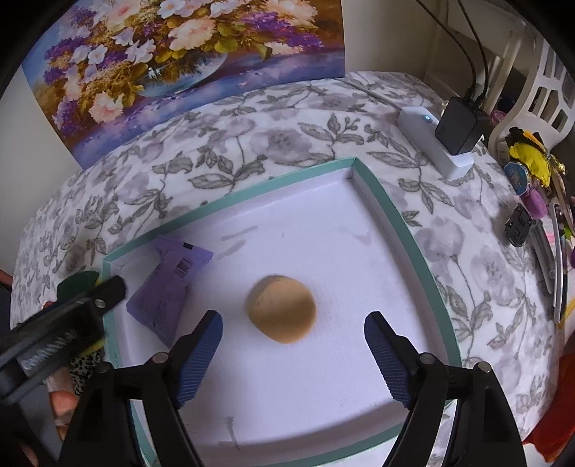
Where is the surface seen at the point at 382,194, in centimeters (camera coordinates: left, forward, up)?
(-8.1, 18.0, 5.2)

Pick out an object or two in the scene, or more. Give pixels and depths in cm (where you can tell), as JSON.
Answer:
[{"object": "box", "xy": [400, 224], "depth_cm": 16.9}, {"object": "flower painting", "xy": [180, 61]}]

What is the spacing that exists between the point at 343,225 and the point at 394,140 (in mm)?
154

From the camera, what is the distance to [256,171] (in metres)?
0.23

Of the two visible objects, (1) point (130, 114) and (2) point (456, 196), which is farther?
(1) point (130, 114)

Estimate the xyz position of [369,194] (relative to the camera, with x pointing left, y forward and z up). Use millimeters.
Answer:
(-75, 197, 56)

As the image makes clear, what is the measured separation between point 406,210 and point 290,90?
0.900 ft

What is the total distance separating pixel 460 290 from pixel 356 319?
11.4cm

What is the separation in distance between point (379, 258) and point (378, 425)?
151mm

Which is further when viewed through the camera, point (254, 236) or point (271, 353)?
point (254, 236)

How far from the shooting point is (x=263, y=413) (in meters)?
0.15

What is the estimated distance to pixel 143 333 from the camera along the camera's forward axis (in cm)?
17.8

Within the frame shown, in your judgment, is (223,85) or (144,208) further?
(223,85)

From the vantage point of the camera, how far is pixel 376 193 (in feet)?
0.62

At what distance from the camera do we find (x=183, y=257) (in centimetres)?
17.3

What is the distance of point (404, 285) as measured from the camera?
174 mm

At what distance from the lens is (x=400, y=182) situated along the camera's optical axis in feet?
0.71

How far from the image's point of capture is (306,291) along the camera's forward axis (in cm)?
16.6
